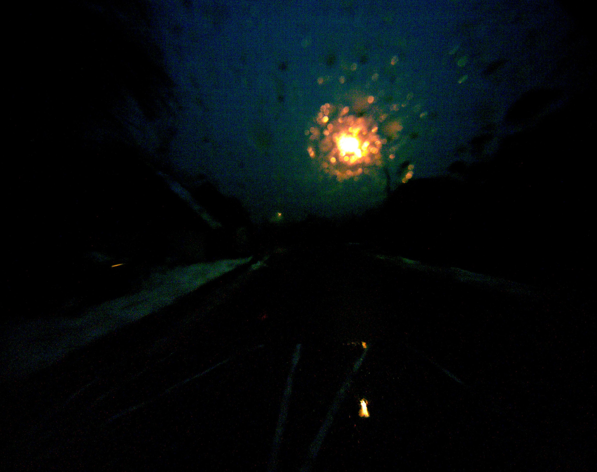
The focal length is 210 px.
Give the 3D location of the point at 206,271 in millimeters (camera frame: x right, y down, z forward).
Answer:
(-4353, 1562, 9783)

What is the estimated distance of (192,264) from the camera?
14370 mm

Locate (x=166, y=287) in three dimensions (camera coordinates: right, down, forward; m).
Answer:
(-4.22, 1.54, 6.64)

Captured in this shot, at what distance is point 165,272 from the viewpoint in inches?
422

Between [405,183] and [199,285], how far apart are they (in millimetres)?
38492

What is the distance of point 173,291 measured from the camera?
19.9 feet

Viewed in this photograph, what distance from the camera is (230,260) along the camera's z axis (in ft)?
55.3

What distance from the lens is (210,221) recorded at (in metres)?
15.9

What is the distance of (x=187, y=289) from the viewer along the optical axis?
242 inches

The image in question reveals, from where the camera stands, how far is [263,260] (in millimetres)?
15341

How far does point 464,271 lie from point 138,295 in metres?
11.1

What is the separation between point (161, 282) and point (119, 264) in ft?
9.95

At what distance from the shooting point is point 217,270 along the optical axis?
981 cm

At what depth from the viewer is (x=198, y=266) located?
1286 cm

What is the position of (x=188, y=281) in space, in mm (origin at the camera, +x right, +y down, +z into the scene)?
(-3948, 1524, 7425)
